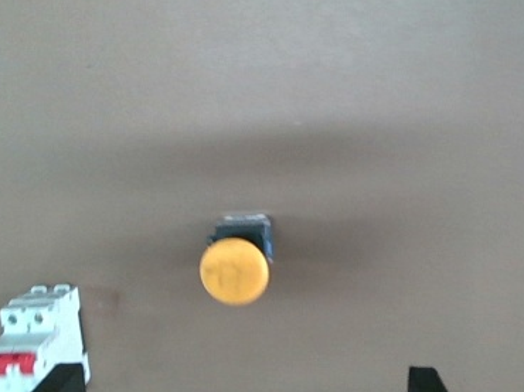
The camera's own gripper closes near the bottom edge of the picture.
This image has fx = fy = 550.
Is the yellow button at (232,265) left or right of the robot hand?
Left.
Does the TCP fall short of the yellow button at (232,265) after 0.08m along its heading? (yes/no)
Yes.
